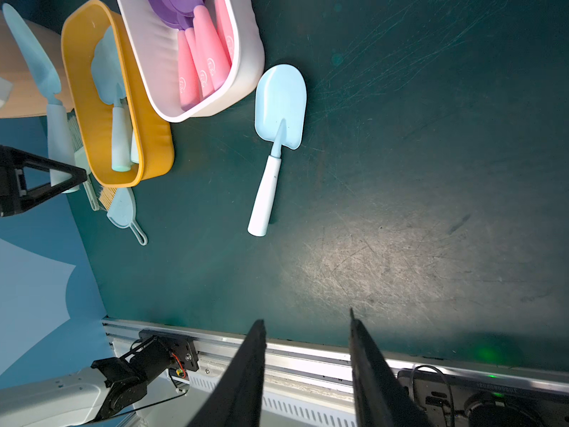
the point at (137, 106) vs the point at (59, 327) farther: The point at (59, 327).
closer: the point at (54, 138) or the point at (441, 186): The point at (441, 186).
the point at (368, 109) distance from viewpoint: 243 millimetres.
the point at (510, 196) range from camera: 198 millimetres.
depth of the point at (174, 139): 412 millimetres.
